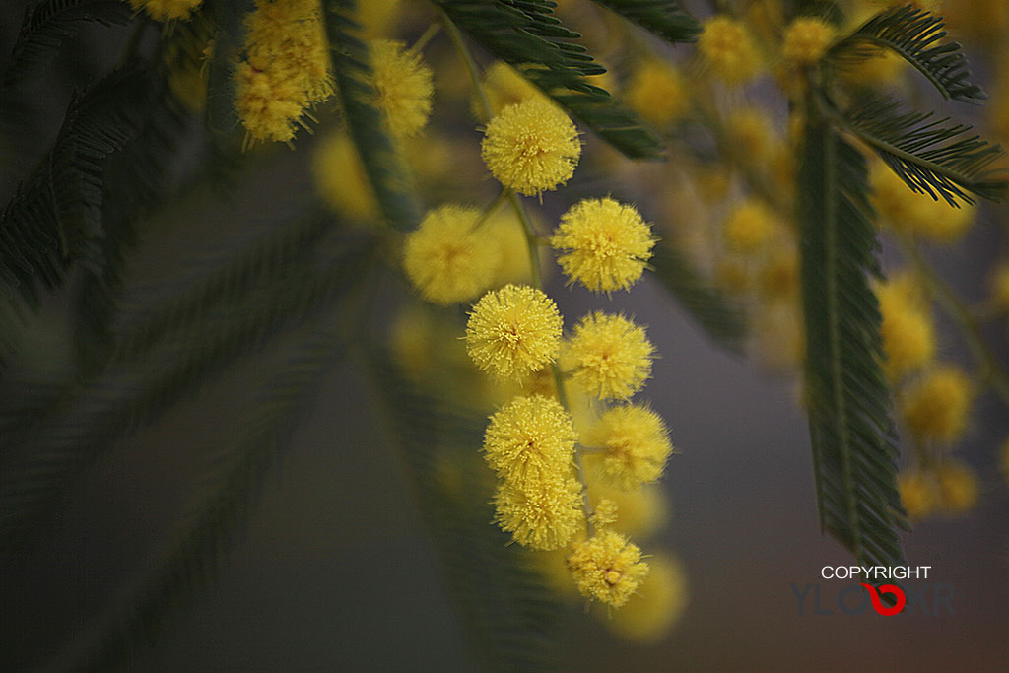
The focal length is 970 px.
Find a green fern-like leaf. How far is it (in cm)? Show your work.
Location: (844, 351)
Edges: (821, 121), (866, 563)
Apparent size = √((866 − 821)² + (563 − 121)²) = 444 px
Real size ≈ 4.1 cm
Distance = focal length × real size ÷ apparent size = 970 × 4.1 ÷ 444 = 9.0 cm
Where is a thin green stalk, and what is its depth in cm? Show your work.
Location: (531, 249)
Edges: (442, 11), (591, 536)
Apparent size = √((591 − 442)² + (536 − 11)²) = 546 px
Real size ≈ 4.6 cm
Distance = focal length × real size ÷ apparent size = 970 × 4.6 ÷ 546 = 8.2 cm
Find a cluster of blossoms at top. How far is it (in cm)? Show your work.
Location: (552, 358)
Edges: (504, 107), (600, 599)
Apparent size = √((600 − 504)² + (599 − 107)²) = 501 px
Real size ≈ 4.0 cm
Distance = focal length × real size ÷ apparent size = 970 × 4.0 ÷ 501 = 7.7 cm
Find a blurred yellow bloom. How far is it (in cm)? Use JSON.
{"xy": [402, 87], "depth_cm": 8.1}
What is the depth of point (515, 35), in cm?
7.2
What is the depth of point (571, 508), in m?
0.076
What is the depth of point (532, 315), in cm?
7.6
